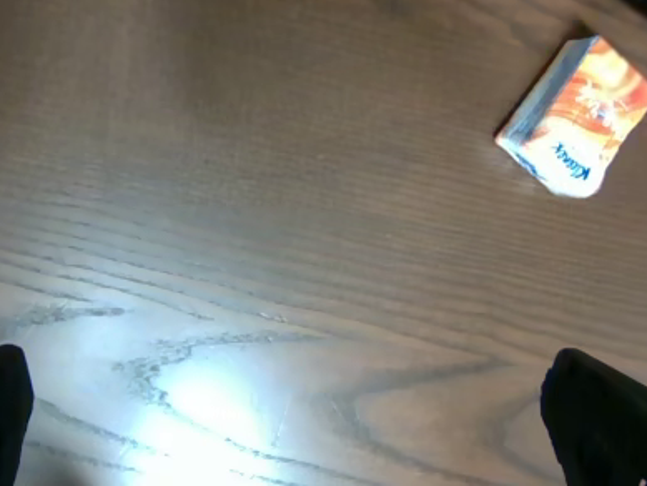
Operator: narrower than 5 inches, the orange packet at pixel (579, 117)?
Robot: Yes
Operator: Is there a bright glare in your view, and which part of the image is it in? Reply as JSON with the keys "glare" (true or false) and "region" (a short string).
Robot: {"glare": true, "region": "bottom left"}
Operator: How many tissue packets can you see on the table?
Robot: You can see one tissue packet on the table.
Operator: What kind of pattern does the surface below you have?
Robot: Dark wood grain lines
